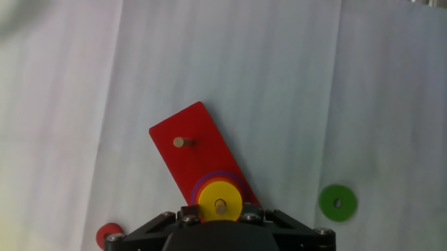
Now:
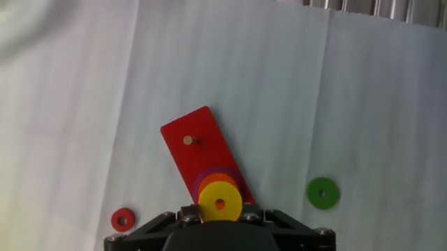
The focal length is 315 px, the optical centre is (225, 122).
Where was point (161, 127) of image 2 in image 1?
[150, 129]
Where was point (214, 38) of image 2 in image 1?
[209, 26]
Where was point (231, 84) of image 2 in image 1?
[230, 77]
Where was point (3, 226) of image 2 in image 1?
out of view
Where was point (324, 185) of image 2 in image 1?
[339, 193]
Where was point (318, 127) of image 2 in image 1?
[331, 125]
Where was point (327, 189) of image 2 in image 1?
[343, 198]
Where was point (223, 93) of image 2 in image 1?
[220, 88]
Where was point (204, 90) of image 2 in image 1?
[199, 86]
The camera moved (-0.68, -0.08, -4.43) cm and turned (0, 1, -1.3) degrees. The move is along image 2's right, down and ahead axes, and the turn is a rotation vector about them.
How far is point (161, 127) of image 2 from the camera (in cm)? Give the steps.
Match in image 1: (150, 129)
Lens distortion: small
Without the rotation = (150, 129) rotated by (0, -1, 1.3) degrees = (144, 127)
Parallax in x = 144 - 161 = -17 px
Pixels from centre = 144 - 225 = -81 px
Depth = (focal length * move right - pixels from centre * move ahead) / parallax = (315 * (-0.68) - (-81) * (-4.43)) / (-17) = (-214.2 - 358.83) / (-17) = -573.03 / (-17) = 33.7 cm
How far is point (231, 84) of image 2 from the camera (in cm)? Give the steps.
Match in image 1: (230, 77)
Lens distortion: small
Without the rotation = (230, 77) rotated by (0, -1, 1.3) degrees = (226, 77)
Parallax in y = 77 - 84 = -7 px, too small to triangulate
Depth: about 35.9 cm
